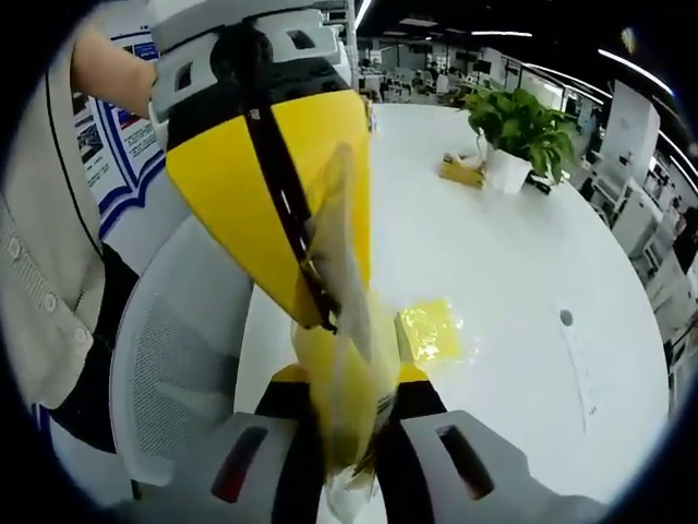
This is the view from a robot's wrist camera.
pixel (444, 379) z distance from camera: 10.6 in.
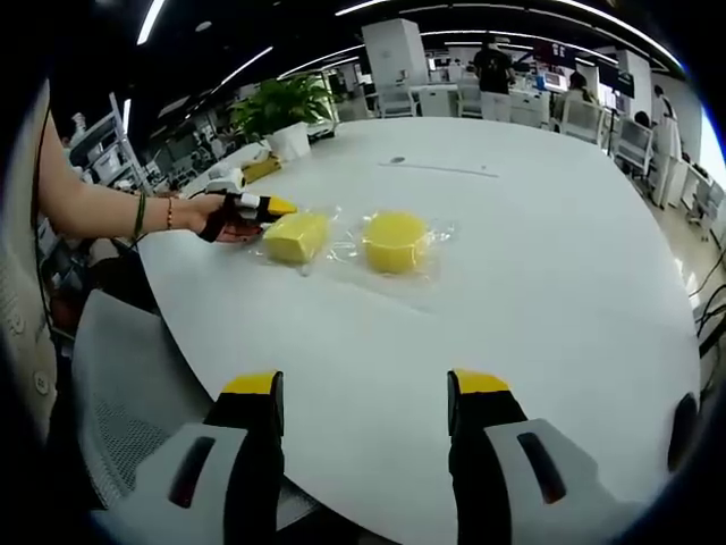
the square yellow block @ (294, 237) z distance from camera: 12.8 in.
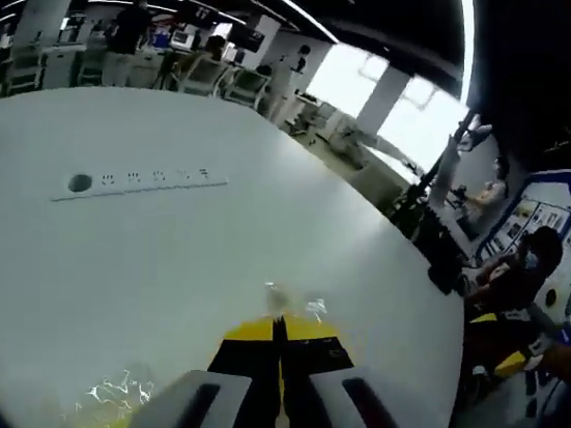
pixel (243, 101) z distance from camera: 108.3 in.
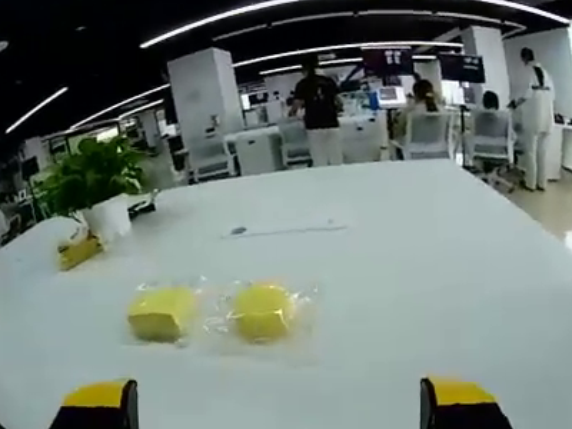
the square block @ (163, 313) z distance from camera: 14.6 in.
